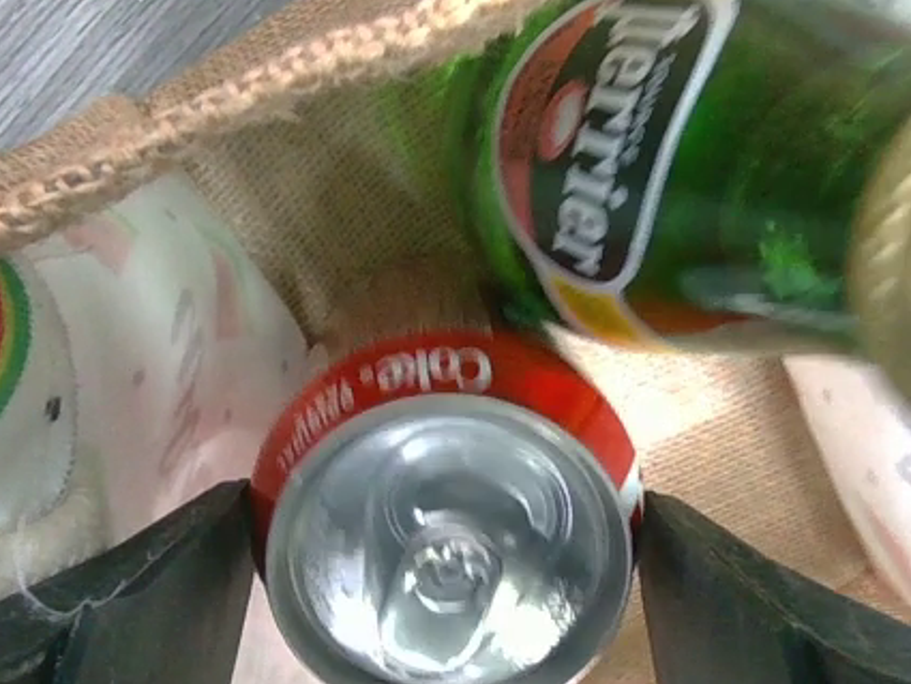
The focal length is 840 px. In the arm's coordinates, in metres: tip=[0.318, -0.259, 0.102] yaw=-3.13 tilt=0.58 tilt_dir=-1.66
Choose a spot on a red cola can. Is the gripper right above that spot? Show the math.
Red cola can: pixel (446, 569)
Where the gripper would land: (443, 504)
Error right in the image ~ -0.001 m
Error up in the image ~ 0.002 m
Image right, in the arm's axes = (cos(yaw), sin(yaw)) = (cos(-3.13), sin(-3.13)) = (-1.000, -0.012)
Image up, in the arm's axes = (-sin(yaw), cos(yaw)) = (0.012, -1.000)
Move = error right * image right + error up * image up = -0.001 * (-1.000, -0.012) + 0.002 * (0.012, -1.000) = (0.001, -0.002) m
Target = tip + move = (0.318, -0.259) + (0.001, -0.002) = (0.319, -0.261) m
Distance to move = sqrt(0.001**2 + (-0.002)**2) = 0.002 m
Lined up (within 0.02 m)? 0.002 < 0.02, so yes
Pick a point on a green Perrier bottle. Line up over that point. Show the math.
Green Perrier bottle: pixel (693, 151)
Where the gripper would land: (443, 504)
Error right in the image ~ 0.022 m
Error up in the image ~ 0.061 m
Image right, in the arm's axes = (cos(yaw), sin(yaw)) = (cos(-3.13), sin(-3.13)) = (-1.000, -0.012)
Image up, in the arm's axes = (-sin(yaw), cos(yaw)) = (0.012, -1.000)
Move = error right * image right + error up * image up = 0.022 * (-1.000, -0.012) + 0.061 * (0.012, -1.000) = (-0.021, -0.061) m
Target = tip + move = (0.318, -0.259) + (-0.021, -0.061) = (0.297, -0.320) m
Distance to move = sqrt((-0.021)**2 + (-0.061)**2) = 0.065 m
Already lined up (within 0.02 m)? 0.065 >= 0.02, so no
